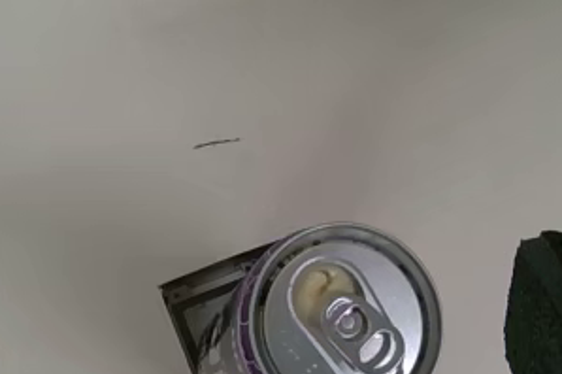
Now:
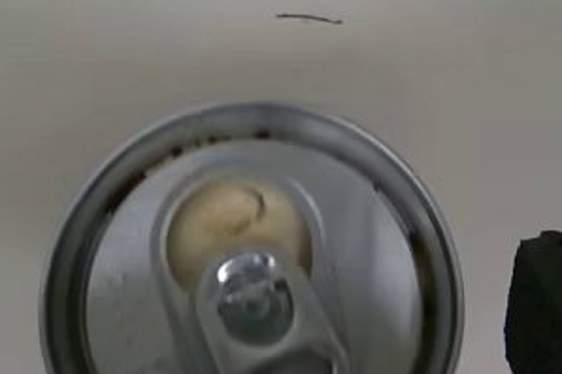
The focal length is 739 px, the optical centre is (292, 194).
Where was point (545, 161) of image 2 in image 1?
[404, 194]
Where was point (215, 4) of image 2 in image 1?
[153, 154]
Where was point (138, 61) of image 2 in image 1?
[112, 211]
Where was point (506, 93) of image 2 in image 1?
[365, 157]
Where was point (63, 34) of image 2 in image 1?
[49, 208]
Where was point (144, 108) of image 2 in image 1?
[128, 243]
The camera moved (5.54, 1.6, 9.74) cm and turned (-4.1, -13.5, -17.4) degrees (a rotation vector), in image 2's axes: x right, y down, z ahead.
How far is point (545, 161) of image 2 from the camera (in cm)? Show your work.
Same point in image 1: (404, 194)
Lens distortion: small
Corrected for the turn = (404, 194) rotated by (4.1, 13.5, 17.4) degrees = (592, 203)
Disparity in x = 592 − 545 = 47 px
Pixels from centre = 592 − 292 = 300 px
Depth = (focal length × move right − pixels from centre × move ahead) / disparity = (739 × 5.54 − 300 × 9.74) / 47 = (4094.06 − 2922) / 47 = 1172.06 / 47 = 24.9 cm
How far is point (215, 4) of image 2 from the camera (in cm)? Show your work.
Same point in image 1: (153, 154)
Lens distortion: small
Corrected for the turn = (153, 154) rotated by (4.1, 13.5, 17.4) degrees = (352, 89)
Disparity in x = 352 − 215 = 137 px
Pixels from centre = 352 − 292 = 60 px
Depth = (focal length × move right − pixels from centre × move ahead) / disparity = (739 × 5.54 − 60 × 9.74) / 137 = (4094.06 − 584.4) / 137 = 3509.66 / 137 = 25.6 cm
